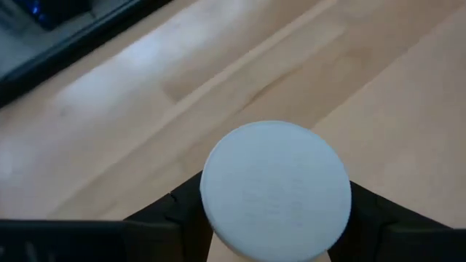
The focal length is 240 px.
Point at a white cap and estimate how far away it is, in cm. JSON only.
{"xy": [275, 189], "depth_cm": 6.6}
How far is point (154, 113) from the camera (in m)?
0.17
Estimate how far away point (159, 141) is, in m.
0.15
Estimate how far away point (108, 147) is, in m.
0.16
